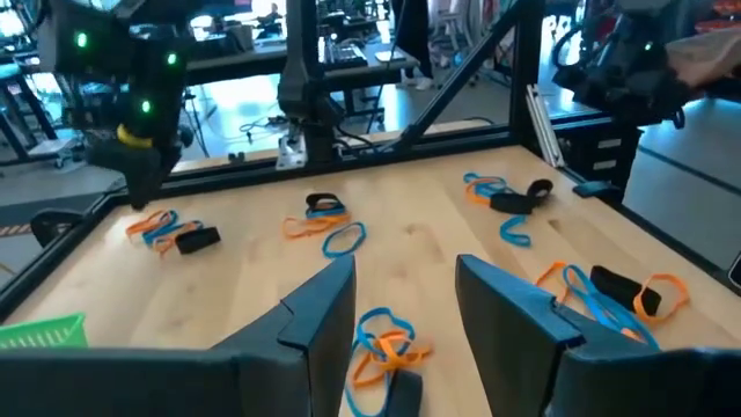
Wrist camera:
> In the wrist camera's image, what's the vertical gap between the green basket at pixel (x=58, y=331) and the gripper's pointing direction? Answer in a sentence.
Looking through the wrist camera, the vertical separation between the gripper's forward line and the green basket is 5.7 inches down.
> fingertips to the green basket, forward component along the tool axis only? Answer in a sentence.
Along where the gripper points, the separation between its tips and the green basket is 6.3 inches.
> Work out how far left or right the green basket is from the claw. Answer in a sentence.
Lining my fingers up with the green basket takes a sideways move of 10.8 inches to the left.
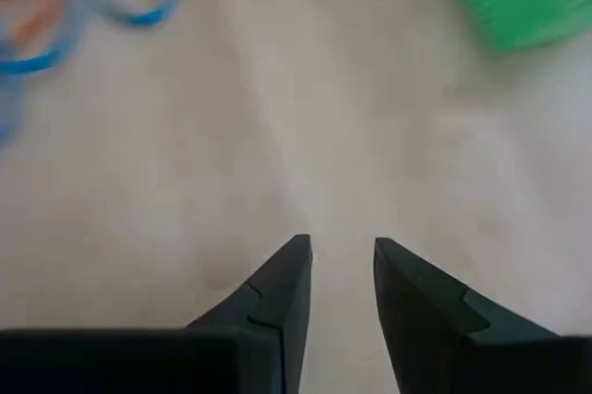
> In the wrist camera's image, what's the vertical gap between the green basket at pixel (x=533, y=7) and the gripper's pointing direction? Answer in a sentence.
Looking through the wrist camera, the vertical separation between the gripper's forward line and the green basket is 2.9 inches up.
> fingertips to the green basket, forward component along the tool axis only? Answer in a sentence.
Along where the gripper points, the separation between its tips and the green basket is 5.2 inches.
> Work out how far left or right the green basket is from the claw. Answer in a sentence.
Lining my fingers up with the green basket takes a sideways move of 4.4 inches to the right.
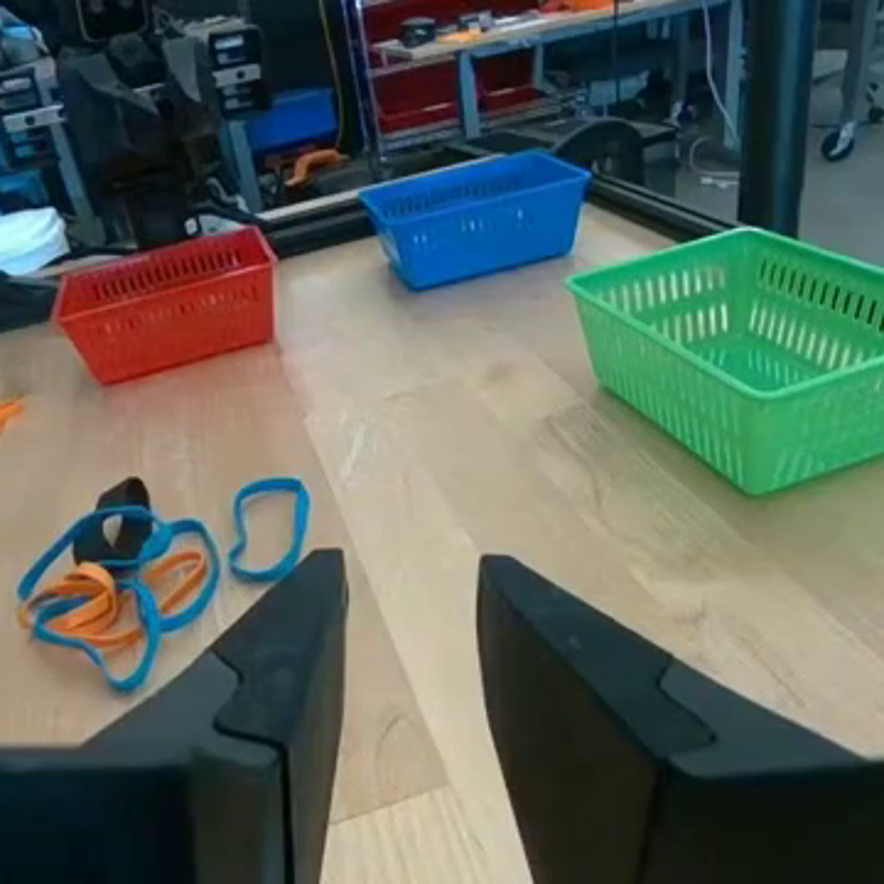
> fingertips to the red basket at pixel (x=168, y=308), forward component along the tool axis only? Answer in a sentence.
Along where the gripper points, the separation between its tips and the red basket at pixel (x=168, y=308) is 16.9 inches.
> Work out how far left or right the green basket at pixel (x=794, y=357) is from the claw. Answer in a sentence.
Lining my fingers up with the green basket at pixel (x=794, y=357) takes a sideways move of 8.5 inches to the right.
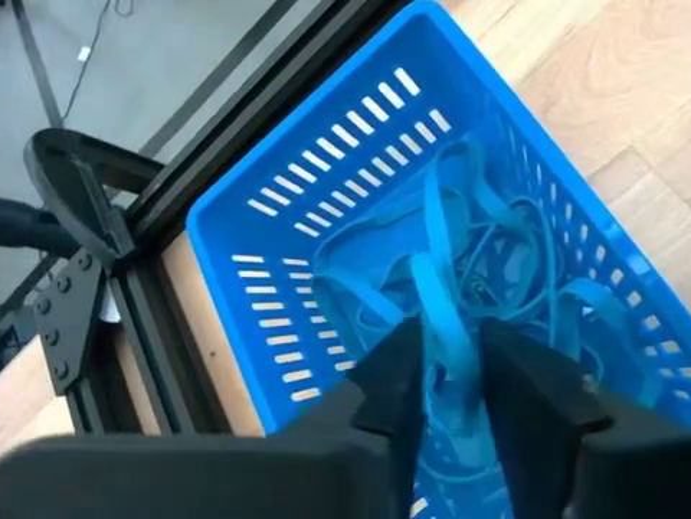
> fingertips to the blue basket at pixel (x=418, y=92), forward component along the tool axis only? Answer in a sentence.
Along where the gripper points, the separation between its tips and the blue basket is 3.0 inches.
